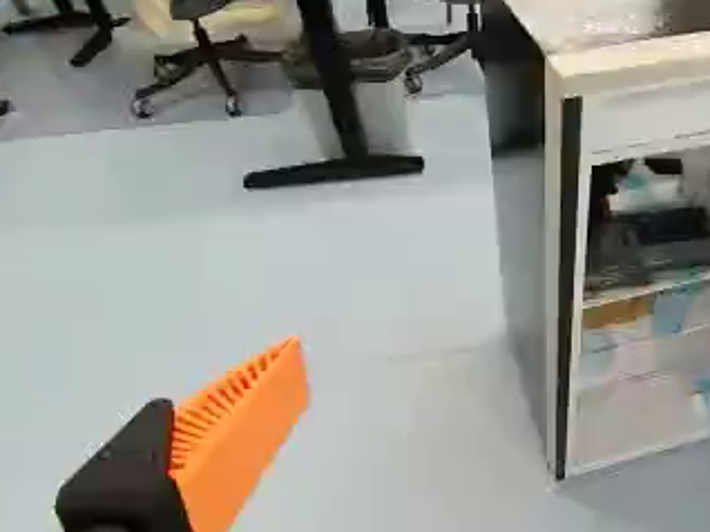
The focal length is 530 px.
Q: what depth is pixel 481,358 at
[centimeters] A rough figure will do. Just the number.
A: 115
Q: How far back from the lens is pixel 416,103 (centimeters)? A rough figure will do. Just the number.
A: 206
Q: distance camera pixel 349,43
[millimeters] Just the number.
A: 1681
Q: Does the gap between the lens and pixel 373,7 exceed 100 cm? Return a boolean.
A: True
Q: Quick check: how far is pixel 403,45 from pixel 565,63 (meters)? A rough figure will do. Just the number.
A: 1.26
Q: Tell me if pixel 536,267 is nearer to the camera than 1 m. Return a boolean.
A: True
